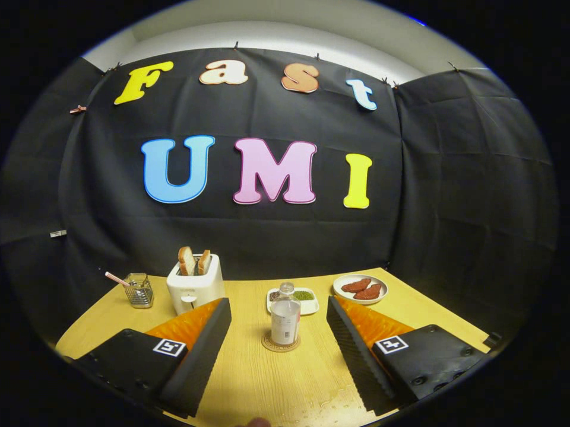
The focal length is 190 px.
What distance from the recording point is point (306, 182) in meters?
0.805

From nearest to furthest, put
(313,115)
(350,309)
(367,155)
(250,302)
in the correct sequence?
1. (350,309)
2. (250,302)
3. (313,115)
4. (367,155)

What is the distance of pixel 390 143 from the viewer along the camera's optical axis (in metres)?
0.953

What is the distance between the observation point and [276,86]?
0.727 meters

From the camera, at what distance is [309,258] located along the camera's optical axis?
846 millimetres

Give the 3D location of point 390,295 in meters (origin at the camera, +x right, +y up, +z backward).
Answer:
(0.362, -0.313, -0.531)

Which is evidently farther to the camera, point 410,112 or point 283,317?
point 410,112

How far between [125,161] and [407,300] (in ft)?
3.923

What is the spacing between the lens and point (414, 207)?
3.088 feet

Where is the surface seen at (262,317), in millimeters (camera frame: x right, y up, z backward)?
(-57, -313, -440)

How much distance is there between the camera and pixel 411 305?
45.1 centimetres

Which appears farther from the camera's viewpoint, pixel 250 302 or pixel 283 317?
pixel 250 302

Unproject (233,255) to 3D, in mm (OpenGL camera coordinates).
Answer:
(-208, -191, -743)

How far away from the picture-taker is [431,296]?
75.7 centimetres

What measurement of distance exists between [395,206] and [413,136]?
534 mm

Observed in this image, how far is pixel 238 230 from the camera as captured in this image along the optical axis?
740mm

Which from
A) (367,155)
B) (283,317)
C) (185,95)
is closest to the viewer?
(283,317)

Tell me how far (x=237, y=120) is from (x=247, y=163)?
0.221m

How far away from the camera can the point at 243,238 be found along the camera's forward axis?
0.750 m

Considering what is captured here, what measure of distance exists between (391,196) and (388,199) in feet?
0.111

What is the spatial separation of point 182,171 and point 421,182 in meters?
1.197

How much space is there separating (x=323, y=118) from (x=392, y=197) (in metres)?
0.614

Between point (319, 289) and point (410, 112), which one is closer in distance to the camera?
point (319, 289)
